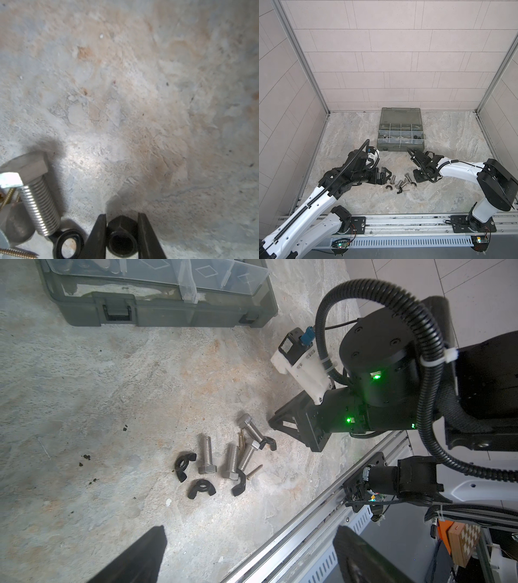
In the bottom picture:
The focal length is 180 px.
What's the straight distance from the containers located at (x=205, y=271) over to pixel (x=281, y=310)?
18.9 centimeters

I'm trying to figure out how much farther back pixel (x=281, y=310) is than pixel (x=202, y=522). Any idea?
14.4 centimeters

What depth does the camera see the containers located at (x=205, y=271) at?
27.3 centimeters

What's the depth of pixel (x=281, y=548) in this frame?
31.7 centimeters

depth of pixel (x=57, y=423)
19.4 centimeters

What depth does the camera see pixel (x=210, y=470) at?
24.8 centimeters

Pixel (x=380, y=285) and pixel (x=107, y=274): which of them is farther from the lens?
pixel (x=107, y=274)

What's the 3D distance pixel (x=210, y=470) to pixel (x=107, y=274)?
26.9 centimeters

